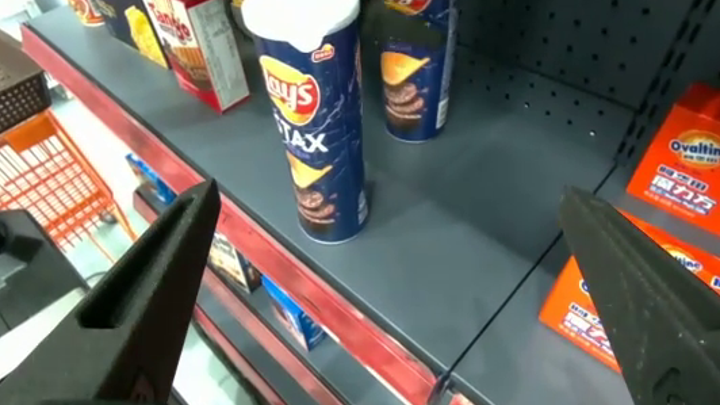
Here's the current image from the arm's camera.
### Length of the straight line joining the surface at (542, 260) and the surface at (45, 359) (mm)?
Around 356 millimeters

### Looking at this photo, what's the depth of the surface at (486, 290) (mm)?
Around 350 millimeters

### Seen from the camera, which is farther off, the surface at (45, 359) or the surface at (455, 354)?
The surface at (455, 354)

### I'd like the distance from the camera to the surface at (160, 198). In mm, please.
Around 974 millimeters

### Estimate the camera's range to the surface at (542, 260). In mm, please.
Around 362 millimeters

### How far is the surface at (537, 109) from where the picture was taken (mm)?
Around 476 millimeters

